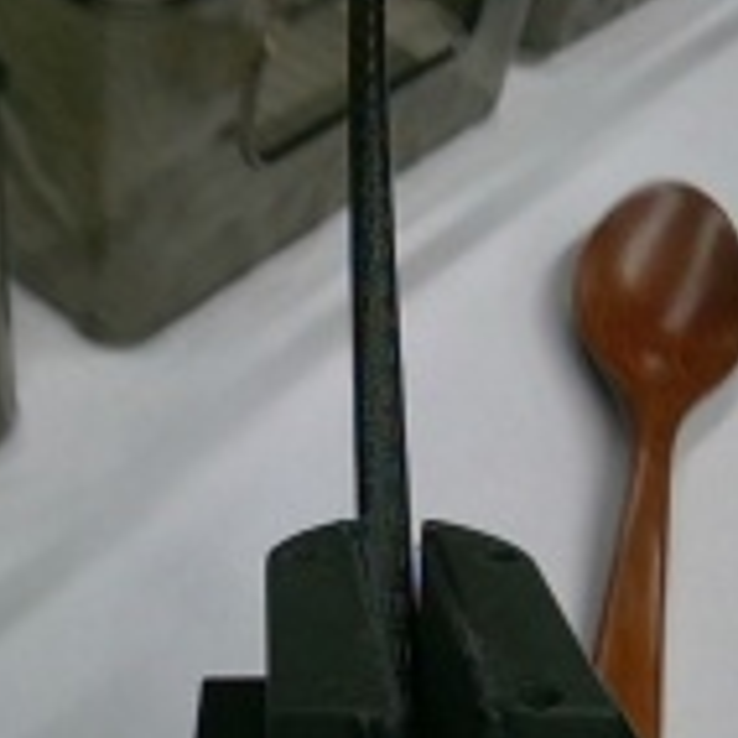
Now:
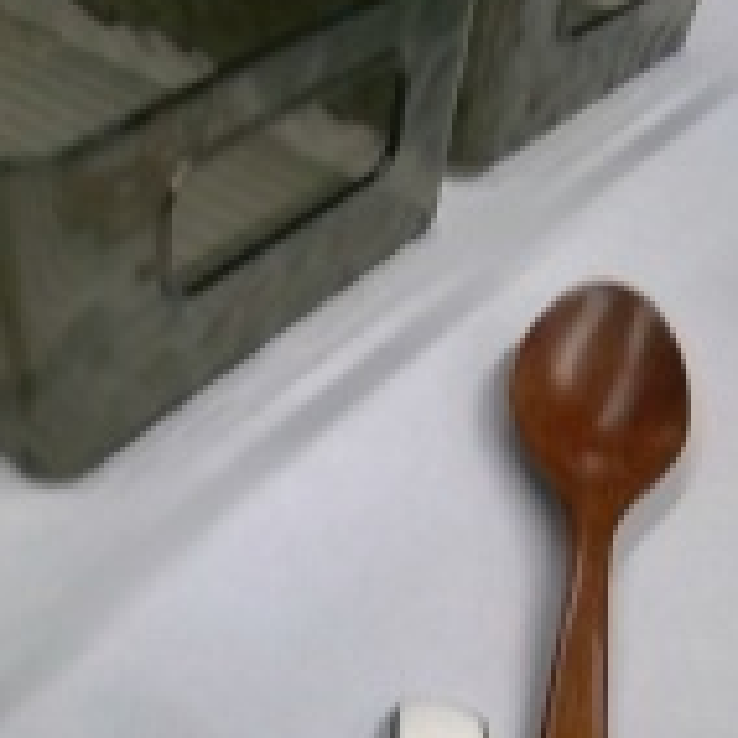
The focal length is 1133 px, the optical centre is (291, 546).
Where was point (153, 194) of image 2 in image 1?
[246, 51]
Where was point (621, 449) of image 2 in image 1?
[682, 352]
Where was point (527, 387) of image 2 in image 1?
[592, 283]
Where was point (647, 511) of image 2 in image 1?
[705, 416]
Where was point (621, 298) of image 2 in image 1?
[693, 200]
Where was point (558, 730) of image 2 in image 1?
[618, 624]
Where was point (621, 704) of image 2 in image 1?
[673, 603]
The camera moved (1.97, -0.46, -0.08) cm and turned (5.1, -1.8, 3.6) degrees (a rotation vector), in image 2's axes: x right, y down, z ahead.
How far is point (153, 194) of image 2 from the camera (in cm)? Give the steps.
In image 1: (246, 51)
Lens distortion: small
With the camera's turn undone = (246, 51) rotated by (-5.1, 1.8, -3.6) degrees = (256, 170)
Disparity in x = 256 - 153 = 103 px
Pixels from centre = 256 - 291 = -35 px
Depth = (focal length * move right - pixels from centre * move ahead) / disparity = (1133 * 1.97 - (-35) * (-0.08)) / 103 = (2232.01 - 2.8) / 103 = 2229.21 / 103 = 21.6 cm
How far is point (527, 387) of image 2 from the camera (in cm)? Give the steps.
In image 1: (592, 283)
Lens distortion: small
With the camera's turn undone = (592, 283) rotated by (-5.1, 1.8, -3.6) degrees = (611, 366)
Disparity in x = 611 - 527 = 84 px
Pixels from centre = 611 - 291 = 320 px
Depth = (focal length * move right - pixels from centre * move ahead) / disparity = (1133 * 1.97 - 320 * (-0.08)) / 84 = (2232.01 - (-25.6)) / 84 = 2257.61 / 84 = 26.9 cm
